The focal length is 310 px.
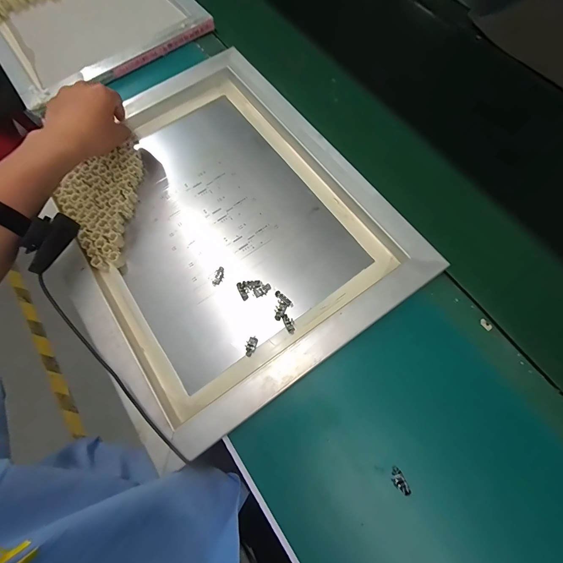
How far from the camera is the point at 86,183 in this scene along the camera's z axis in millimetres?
460

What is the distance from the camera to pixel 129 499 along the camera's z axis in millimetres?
261

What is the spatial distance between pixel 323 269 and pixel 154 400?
264mm

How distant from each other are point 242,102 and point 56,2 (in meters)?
0.52

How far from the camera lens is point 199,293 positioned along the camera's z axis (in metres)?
0.42

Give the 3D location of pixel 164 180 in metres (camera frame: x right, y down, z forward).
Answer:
(-0.182, -0.157, 0.480)

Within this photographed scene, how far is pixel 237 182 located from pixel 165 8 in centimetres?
60.0

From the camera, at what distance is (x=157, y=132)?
53.5 cm

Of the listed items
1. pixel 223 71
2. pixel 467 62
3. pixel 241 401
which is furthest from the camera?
pixel 467 62

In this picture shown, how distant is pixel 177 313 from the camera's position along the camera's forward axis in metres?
0.41

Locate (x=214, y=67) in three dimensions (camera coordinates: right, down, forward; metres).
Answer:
(-0.114, -0.366, 0.527)

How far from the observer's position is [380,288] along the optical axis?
1.256 feet

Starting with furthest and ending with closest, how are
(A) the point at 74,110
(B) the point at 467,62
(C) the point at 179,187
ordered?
(B) the point at 467,62 > (C) the point at 179,187 > (A) the point at 74,110

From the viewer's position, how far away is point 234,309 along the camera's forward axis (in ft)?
1.34

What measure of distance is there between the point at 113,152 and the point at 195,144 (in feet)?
0.41

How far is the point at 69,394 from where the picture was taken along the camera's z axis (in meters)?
1.07

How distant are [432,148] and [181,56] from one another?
592 millimetres

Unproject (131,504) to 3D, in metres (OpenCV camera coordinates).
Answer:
(-0.127, 0.188, 0.260)

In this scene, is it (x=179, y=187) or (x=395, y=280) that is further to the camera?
(x=179, y=187)

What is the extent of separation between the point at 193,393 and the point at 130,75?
57.4 cm

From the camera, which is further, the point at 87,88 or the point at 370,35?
the point at 370,35

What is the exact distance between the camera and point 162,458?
32.9 centimetres

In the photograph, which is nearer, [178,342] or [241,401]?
[241,401]
